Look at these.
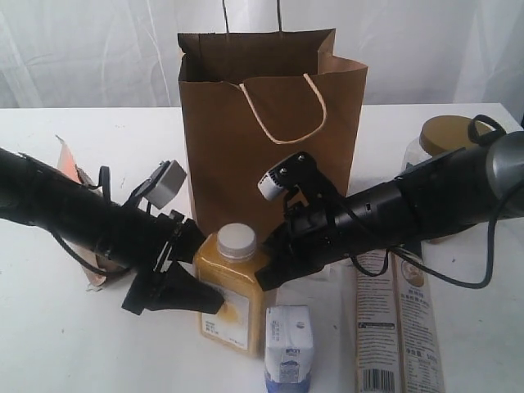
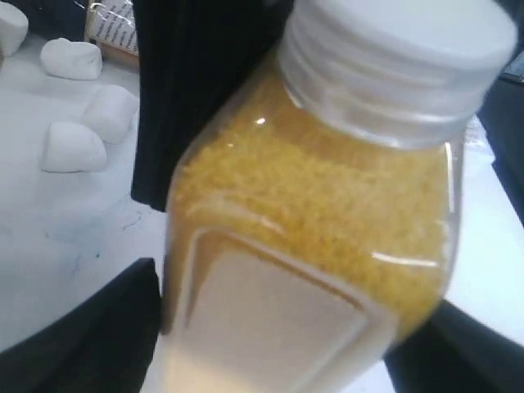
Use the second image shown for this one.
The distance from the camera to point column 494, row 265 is 263 millimeters.
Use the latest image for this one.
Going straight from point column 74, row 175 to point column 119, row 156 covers 26 millimeters.
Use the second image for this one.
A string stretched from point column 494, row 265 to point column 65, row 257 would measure 253 millimeters.
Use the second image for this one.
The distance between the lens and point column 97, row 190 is 208 millimeters.
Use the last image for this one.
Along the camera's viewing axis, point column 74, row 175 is 208 millimeters out.
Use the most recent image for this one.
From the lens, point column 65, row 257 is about 186 millimeters away.
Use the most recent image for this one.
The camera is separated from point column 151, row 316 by 109 millimeters.
